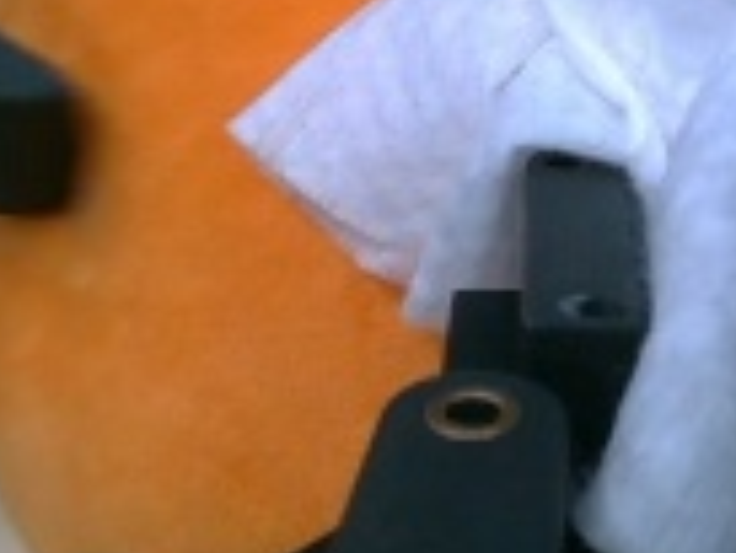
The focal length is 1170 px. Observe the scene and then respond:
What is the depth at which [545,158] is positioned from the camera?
9.1cm

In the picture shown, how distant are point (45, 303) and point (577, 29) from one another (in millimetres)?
65

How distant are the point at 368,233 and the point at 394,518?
0.044m

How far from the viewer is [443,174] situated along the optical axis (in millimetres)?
98

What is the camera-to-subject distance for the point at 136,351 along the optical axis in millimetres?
111

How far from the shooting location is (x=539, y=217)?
8.5 centimetres

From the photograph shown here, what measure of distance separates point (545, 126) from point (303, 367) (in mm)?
30

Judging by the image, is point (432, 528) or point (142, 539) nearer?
point (432, 528)

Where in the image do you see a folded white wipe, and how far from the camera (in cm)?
[690,2], 8.8 cm

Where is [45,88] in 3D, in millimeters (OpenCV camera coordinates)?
(-32, -19, 122)

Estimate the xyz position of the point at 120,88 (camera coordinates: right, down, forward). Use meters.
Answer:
(-0.026, -0.020, 0.127)

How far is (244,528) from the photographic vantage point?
104 millimetres

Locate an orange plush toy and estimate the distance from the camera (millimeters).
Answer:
[136, 303], 113 millimeters

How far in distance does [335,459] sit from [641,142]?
37mm

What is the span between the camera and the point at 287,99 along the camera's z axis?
0.109 m

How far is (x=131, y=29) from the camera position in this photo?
13.0cm

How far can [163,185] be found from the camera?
4.61 inches

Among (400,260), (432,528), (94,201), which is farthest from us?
(94,201)

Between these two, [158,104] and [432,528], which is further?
[158,104]
